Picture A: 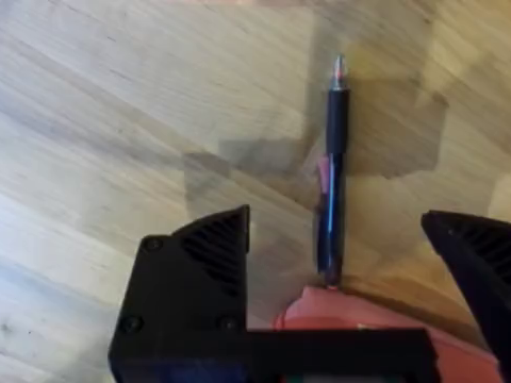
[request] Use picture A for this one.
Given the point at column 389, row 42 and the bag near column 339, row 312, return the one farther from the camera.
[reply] The bag near column 339, row 312
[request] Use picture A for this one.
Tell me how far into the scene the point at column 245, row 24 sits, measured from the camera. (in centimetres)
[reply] 19.8 centimeters
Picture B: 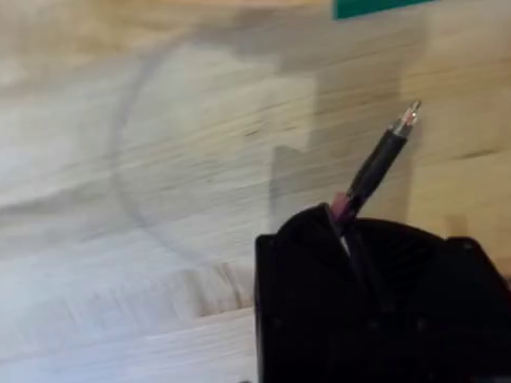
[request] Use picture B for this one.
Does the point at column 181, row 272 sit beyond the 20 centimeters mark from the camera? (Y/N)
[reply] Y
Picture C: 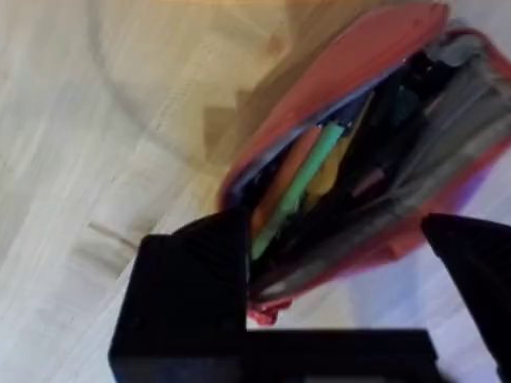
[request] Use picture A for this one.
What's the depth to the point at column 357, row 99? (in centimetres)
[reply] 21.4 centimeters
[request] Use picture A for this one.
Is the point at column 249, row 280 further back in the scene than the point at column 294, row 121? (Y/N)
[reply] Y
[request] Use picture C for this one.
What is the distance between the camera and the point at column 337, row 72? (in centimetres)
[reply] 17.1 centimeters
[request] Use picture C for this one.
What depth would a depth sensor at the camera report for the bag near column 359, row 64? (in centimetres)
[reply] 16.6 centimeters
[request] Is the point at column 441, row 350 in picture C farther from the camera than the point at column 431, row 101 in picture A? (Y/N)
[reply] Y
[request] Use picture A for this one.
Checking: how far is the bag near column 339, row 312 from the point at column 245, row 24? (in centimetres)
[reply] 18.0 centimeters
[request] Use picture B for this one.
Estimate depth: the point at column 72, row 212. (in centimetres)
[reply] 33.1 centimeters
